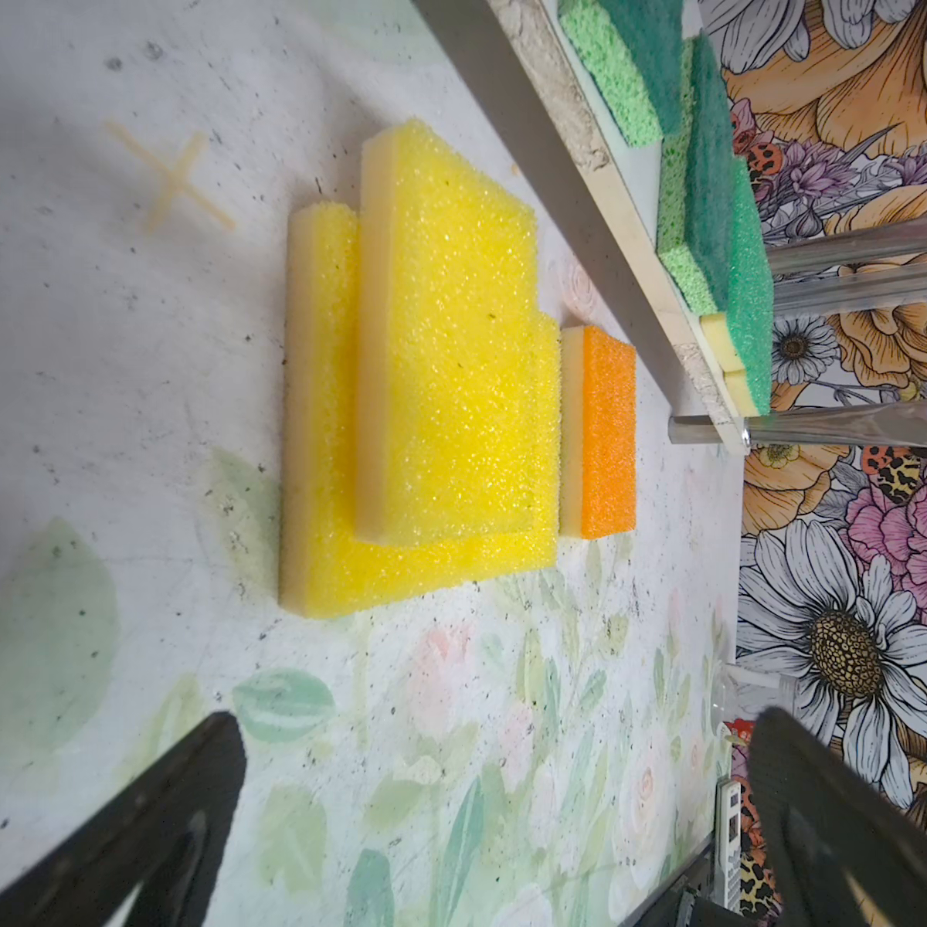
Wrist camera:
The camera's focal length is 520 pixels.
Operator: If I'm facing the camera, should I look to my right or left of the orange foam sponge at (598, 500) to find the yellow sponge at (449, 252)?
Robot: right
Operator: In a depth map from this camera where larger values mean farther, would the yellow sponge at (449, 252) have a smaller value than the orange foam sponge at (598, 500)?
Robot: yes
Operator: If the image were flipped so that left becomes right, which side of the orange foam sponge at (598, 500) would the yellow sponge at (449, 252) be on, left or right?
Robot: right
